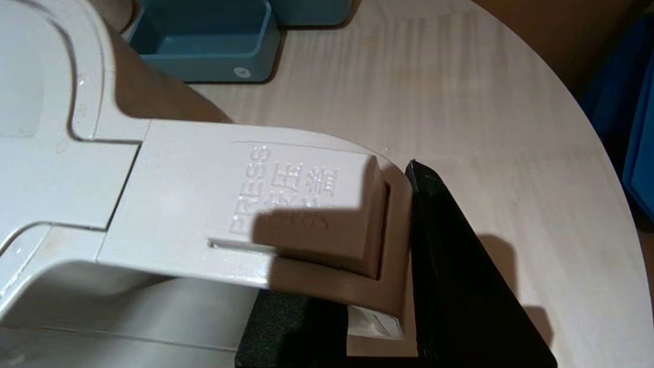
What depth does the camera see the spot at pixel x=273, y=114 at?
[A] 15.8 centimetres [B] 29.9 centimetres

B

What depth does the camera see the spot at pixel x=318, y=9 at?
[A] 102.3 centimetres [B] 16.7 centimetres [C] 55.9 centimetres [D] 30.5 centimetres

D

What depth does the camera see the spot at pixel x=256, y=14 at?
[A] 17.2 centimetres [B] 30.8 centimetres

B

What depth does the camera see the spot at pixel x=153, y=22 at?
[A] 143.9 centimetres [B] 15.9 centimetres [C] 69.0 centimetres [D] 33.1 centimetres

D

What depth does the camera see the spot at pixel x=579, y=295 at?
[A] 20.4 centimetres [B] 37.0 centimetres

A

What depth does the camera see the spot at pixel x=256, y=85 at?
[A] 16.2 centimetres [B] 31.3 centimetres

B

